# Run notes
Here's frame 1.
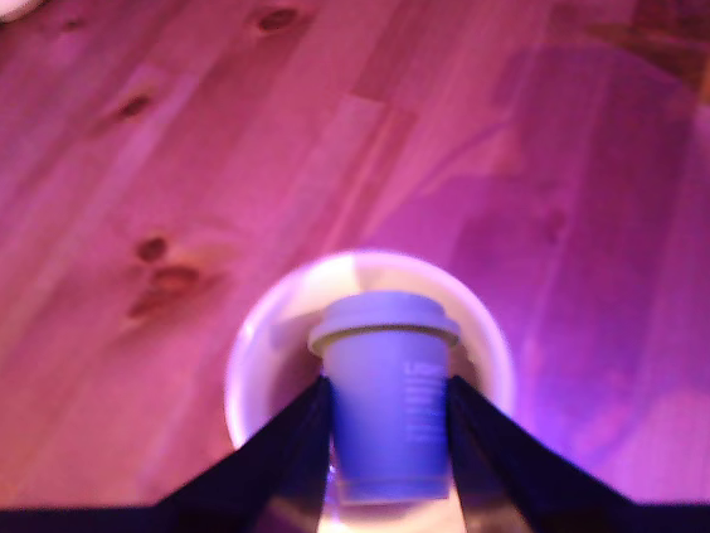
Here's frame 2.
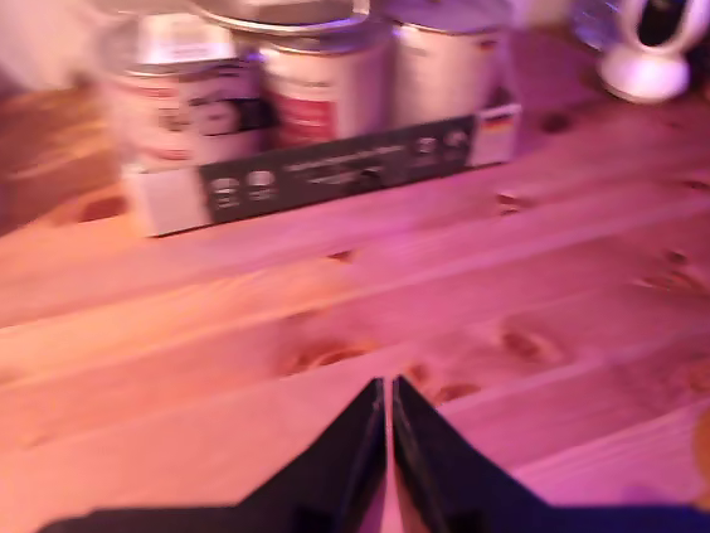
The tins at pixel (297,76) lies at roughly 0.36 metres from the camera.
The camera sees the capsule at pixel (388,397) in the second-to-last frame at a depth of 0.11 metres.
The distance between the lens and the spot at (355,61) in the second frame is 0.37 metres.
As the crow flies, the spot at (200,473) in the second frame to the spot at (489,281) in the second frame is 0.21 metres.
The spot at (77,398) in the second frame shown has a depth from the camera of 0.31 metres.
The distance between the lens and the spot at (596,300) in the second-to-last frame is 0.26 metres.
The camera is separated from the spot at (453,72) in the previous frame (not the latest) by 0.33 metres.
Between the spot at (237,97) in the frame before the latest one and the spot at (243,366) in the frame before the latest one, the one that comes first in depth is the spot at (243,366) in the frame before the latest one.
